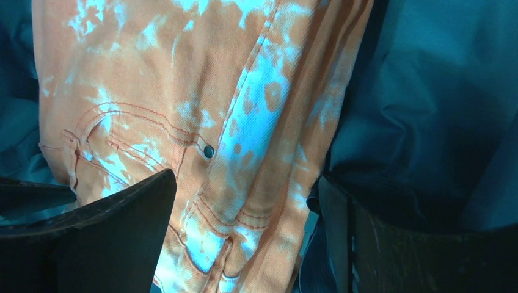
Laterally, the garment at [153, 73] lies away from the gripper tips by 0.054 metres left.
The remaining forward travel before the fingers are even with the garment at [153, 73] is 0.047 metres.
